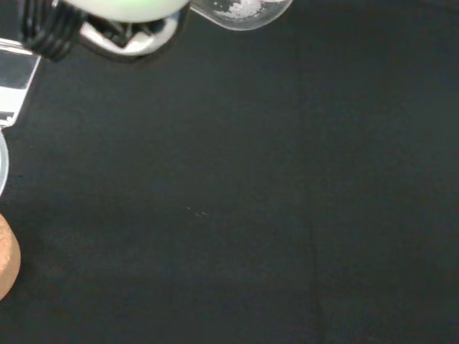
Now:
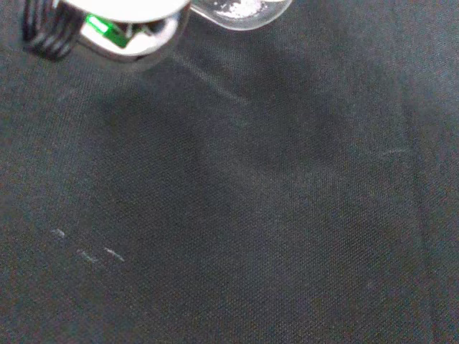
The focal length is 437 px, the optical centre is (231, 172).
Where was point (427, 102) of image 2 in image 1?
[318, 155]
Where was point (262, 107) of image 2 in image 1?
[252, 162]
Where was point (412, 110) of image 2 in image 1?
[312, 158]
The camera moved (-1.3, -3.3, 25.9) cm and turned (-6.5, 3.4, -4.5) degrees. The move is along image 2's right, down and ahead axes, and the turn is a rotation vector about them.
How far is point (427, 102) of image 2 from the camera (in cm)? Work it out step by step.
Match in image 1: (318, 155)
Lens distortion: small
Corrected for the turn = (318, 155) rotated by (6.5, -3.4, 4.5) degrees = (295, 111)
Disparity in x = 295 - 427 = -132 px
Pixels from centre = 295 - 231 = 64 px
Depth = (focal length · move right - pixels from centre · move ahead) / disparity = (437 · (-1.3) - 64 · 25.9) / (-132) = (-568.1 - 1657.6) / (-132) = -2225.7 / (-132) = 16.9 cm
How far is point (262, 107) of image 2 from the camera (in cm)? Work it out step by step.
Match in image 1: (252, 162)
Lens distortion: small
Corrected for the turn = (252, 162) rotated by (6.5, -3.4, 4.5) degrees = (229, 113)
Disparity in x = 229 - 262 = -33 px
Pixels from centre = 229 - 231 = -2 px
Depth = (focal length · move right - pixels from centre · move ahead) / disparity = (437 · (-1.3) - (-2) · 25.9) / (-33) = (-568.1 - (-51.8)) / (-33) = -516.3 / (-33) = 15.6 cm
